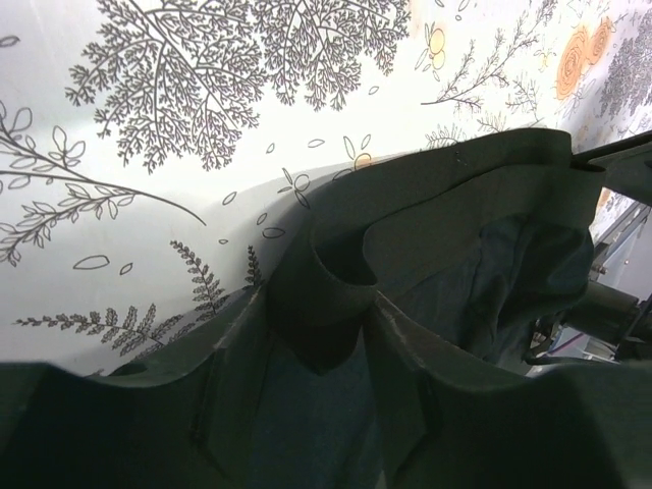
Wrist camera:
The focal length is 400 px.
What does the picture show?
It shows a gripper at a fold of dark cloth on a white surface with a botanical print.
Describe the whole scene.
A dark piece of cloth is bunched up on a white surface printed with leaves, branches and some orange flower shapes. Two dark gripper fingers reach in from the bottom and are at a fold of the cloth. Other dark items and part of another gripper-like shape can be seen at the right edge.
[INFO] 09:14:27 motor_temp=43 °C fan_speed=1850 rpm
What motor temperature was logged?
43 °C
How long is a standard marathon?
About 42.2 kilometres
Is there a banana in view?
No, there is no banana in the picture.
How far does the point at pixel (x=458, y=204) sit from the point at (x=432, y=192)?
The distance from the point at (x=432, y=192) to the point at pixel (x=458, y=204) is 2.4 centimeters.
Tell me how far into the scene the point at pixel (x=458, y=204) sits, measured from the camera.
The point at pixel (x=458, y=204) sits 21.4 centimeters from the camera.
